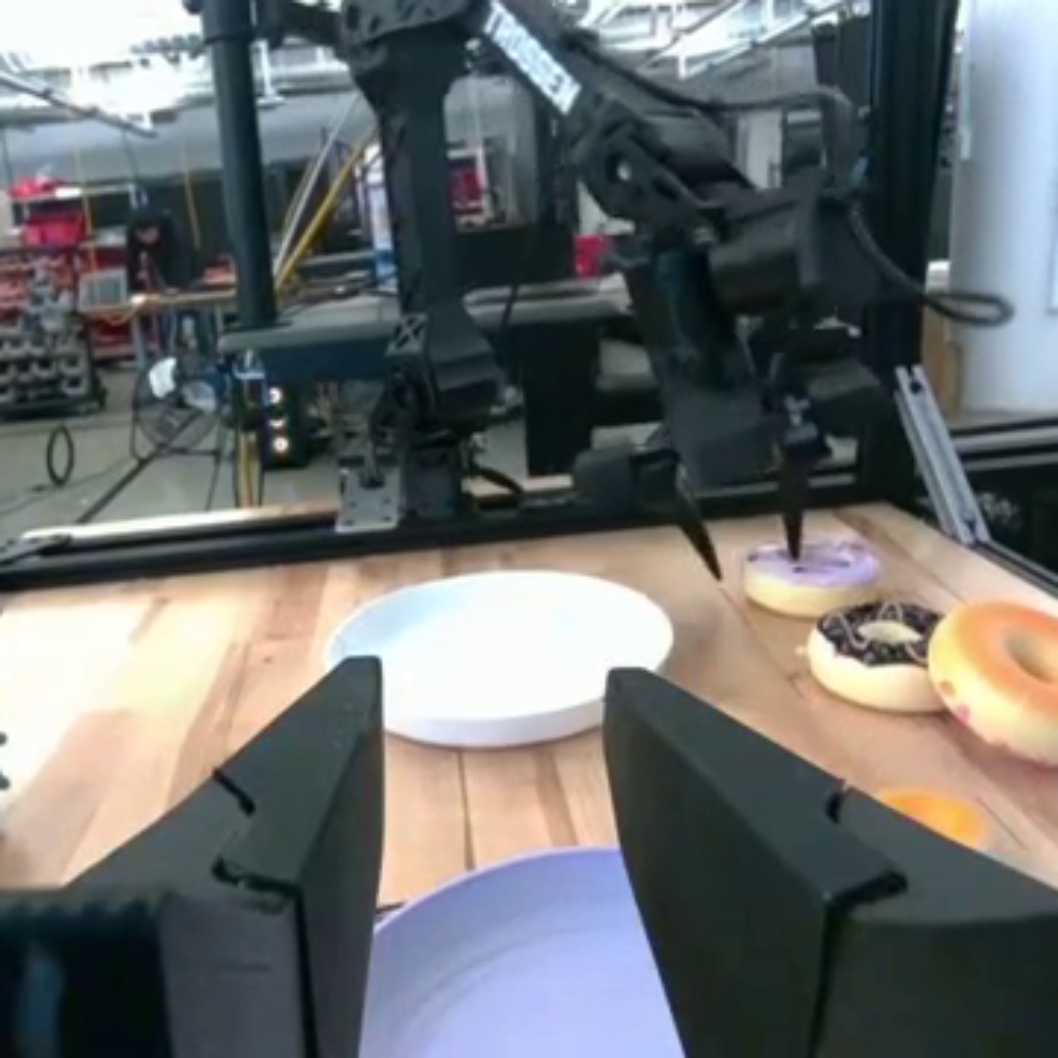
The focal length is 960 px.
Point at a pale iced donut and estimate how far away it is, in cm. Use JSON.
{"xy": [812, 586], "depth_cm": 57.3}
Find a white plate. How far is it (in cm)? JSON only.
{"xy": [501, 645], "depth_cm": 55.5}
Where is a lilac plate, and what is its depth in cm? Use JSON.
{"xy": [512, 959], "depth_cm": 30.8}
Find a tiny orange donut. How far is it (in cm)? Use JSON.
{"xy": [1030, 680], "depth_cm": 39.4}
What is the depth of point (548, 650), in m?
0.539
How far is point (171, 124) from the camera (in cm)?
437.4
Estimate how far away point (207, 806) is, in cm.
7.0
